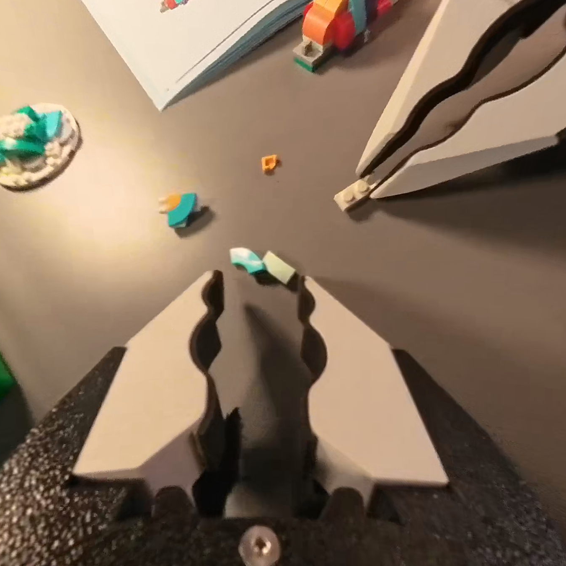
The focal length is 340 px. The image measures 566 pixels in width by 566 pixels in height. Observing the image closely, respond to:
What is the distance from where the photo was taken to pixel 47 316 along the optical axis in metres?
0.17

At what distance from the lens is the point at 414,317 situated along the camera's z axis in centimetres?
14.6

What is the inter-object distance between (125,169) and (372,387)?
0.617 ft

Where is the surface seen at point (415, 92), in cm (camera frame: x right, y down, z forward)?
(4.9, -7.0, 13.9)

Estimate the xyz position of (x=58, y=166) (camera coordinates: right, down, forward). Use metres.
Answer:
(-0.138, -0.069, 0.203)

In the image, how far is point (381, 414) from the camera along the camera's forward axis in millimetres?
75

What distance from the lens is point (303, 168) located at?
0.18 m

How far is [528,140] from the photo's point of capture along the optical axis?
0.410ft

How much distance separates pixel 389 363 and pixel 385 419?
19 mm

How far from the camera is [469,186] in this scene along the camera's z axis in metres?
0.17

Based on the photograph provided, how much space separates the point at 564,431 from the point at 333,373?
100 mm

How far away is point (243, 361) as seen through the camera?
0.15 m

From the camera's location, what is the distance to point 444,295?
148mm

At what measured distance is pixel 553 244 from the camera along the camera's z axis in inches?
5.94

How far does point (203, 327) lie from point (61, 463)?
50mm

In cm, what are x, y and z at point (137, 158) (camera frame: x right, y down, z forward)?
(-8.7, -7.1, 20.1)

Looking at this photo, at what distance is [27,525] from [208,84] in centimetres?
23.1

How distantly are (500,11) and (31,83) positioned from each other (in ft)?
0.92
